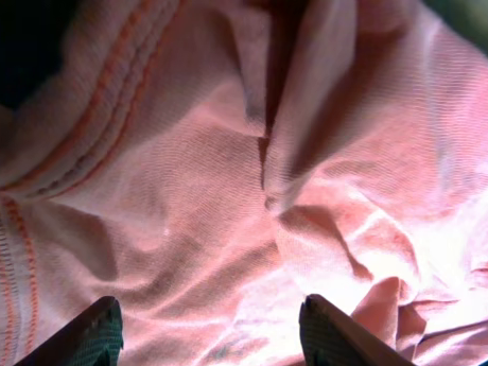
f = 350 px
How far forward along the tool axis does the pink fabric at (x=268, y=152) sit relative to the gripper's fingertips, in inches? 0.7 inches
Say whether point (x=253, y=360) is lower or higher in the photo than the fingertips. lower
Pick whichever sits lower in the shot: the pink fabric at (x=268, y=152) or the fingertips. the fingertips
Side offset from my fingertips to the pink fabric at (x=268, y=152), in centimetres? right by 1.7 centimetres
